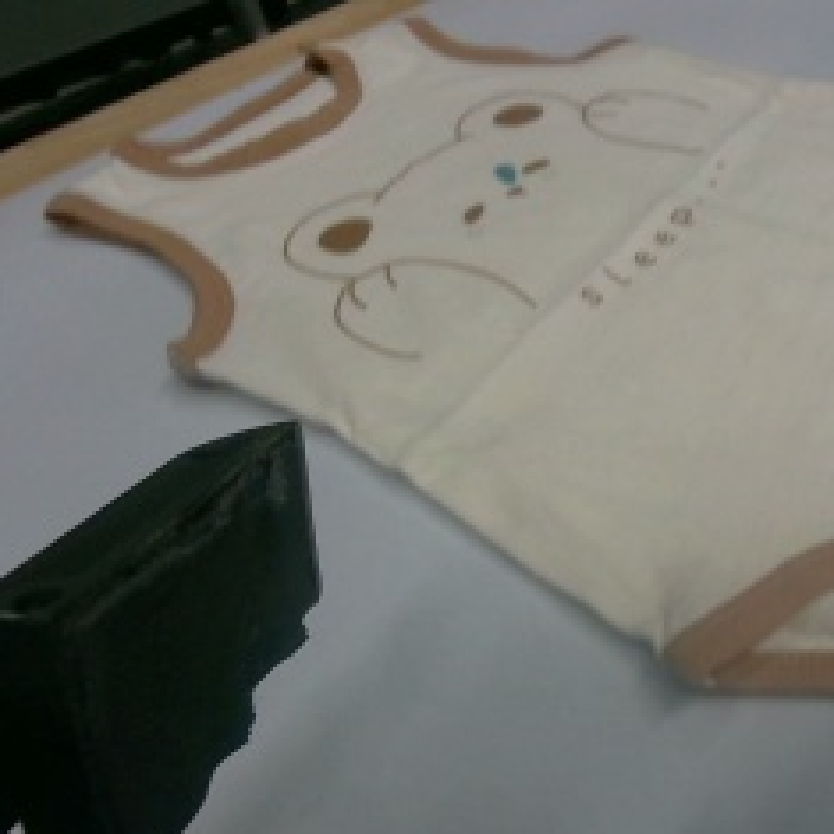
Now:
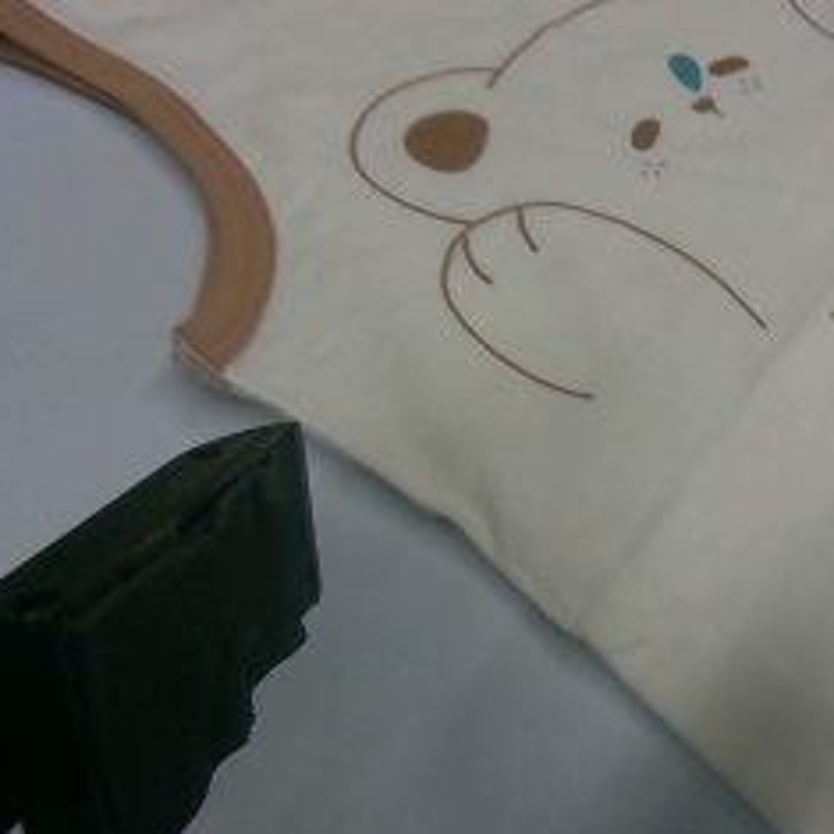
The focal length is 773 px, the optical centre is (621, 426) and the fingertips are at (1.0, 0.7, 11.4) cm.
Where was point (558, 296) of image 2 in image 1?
[406, 308]
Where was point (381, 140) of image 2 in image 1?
[303, 241]
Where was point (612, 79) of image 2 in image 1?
[455, 186]
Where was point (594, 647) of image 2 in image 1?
[405, 473]
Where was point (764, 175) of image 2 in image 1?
[549, 224]
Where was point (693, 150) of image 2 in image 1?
[504, 218]
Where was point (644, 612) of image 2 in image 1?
[436, 453]
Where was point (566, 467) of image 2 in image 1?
[400, 392]
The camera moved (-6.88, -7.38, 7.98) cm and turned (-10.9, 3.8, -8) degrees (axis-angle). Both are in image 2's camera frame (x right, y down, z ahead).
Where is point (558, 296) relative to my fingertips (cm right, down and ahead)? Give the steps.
In image 1: (406, 308)
Lens distortion: small
Corrected for the turn = (406, 308) rotated by (10.9, -3.8, 8) degrees = (367, 112)
Disparity in x = 367 - 558 = -191 px
Pixels from centre = 367 - 621 = -254 px
Depth = (focal length * move right - pixels from centre * move ahead) / disparity = (773 * (-6.88) - (-254) * 7.98) / (-191) = (-5318.24 - (-2026.92)) / (-191) = -3291.32 / (-191) = 17.2 cm
Right of the camera = (x - centre x) * depth / focal length = (558 - 621) * 17.2 / 773 = -1.4 cm
Down from the camera = (y - centre y) * depth / focal length = (296 - 426) * 17.2 / 773 = -2.9 cm
Offset = (right, down, depth) - fingertips = (-1.4, -2.9, 17.2) - (1.0, 0.7, 11.4) = (-2.4, -3.6, 5.8) cm
Between the fingers? no
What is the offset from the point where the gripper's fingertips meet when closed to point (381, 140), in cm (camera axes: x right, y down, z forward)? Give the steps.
In image 1: (303, 241)
Lens distortion: small
Corrected for the turn = (303, 241) rotated by (10.9, -3.8, 8) degrees = (258, 15)
Disparity in y = 15 - 140 = -125 px
Pixels from centre = 15 - 426 = -411 px
Depth = (focal length * move down - pixels from centre * move ahead) / disparity = (773 * (-7.38) - (-411) * 7.98) / (-125) = (-5704.74 - (-3279.78)) / (-125) = -2424.96 / (-125) = 19.4 cm
Right of the camera = (x - centre x) * depth / focal length = (381 - 621) * 19.4 / 773 = -6.0 cm
Down from the camera = (y - centre y) * depth / focal length = (140 - 426) * 19.4 / 773 = -7.2 cm
Offset = (right, down, depth) - fingertips = (-6.0, -7.2, 19.4) - (1.0, 0.7, 11.4) = (-7.0, -7.9, 8.0) cm
Between the fingers? no
